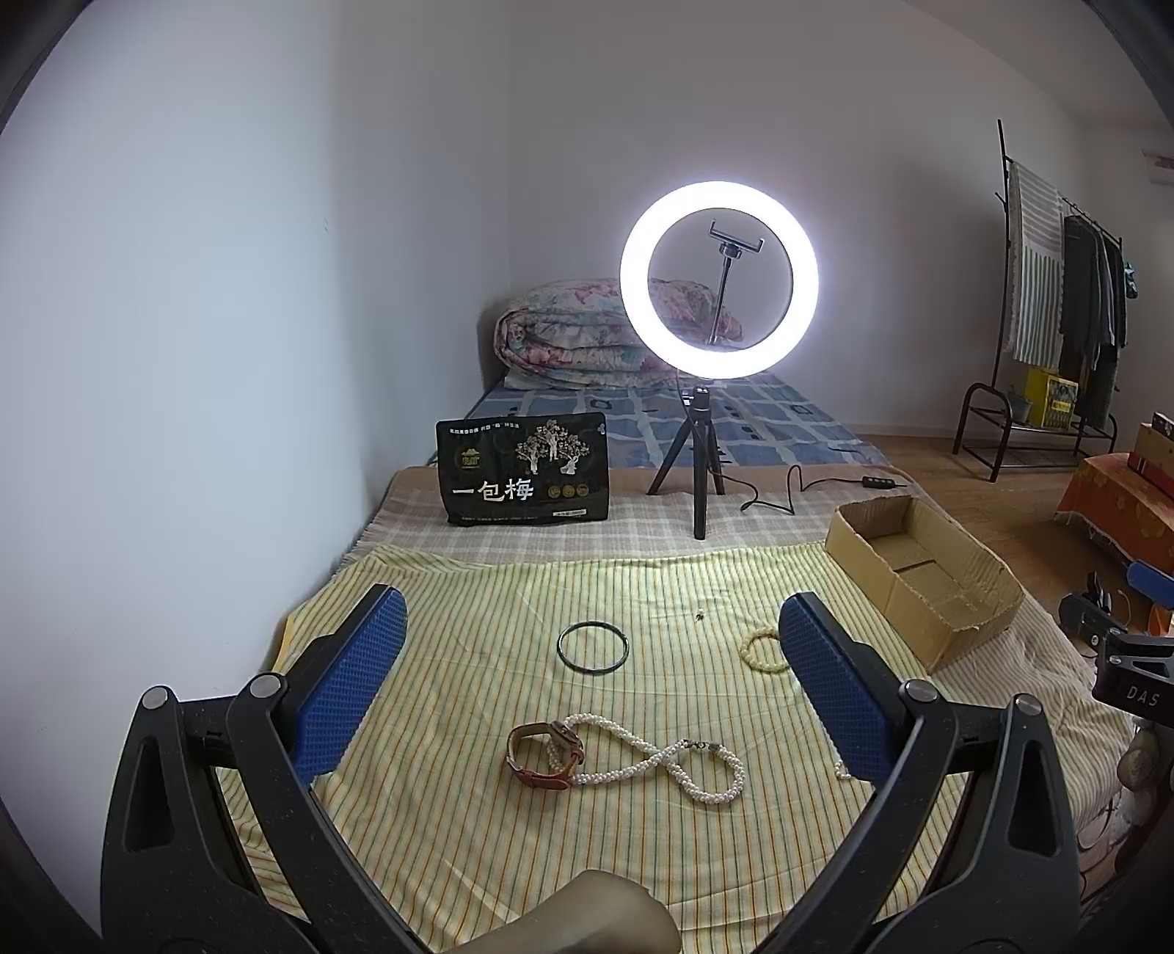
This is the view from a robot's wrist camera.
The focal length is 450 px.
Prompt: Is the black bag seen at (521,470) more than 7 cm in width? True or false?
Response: true

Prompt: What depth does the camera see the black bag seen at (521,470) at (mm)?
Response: 616 mm

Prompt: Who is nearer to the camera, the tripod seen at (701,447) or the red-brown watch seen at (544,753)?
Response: the red-brown watch

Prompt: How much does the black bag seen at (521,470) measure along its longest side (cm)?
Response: 23.6 cm

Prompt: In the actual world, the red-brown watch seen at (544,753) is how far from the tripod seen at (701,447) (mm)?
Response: 441 mm

